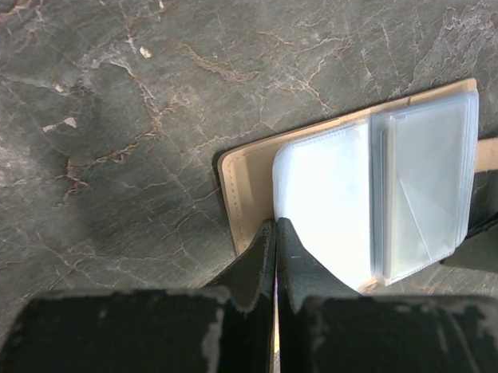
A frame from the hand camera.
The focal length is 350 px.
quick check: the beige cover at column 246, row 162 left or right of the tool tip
left

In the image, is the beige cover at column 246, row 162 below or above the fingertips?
above

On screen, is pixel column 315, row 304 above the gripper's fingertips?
no

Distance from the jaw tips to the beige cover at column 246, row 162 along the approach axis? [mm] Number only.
13

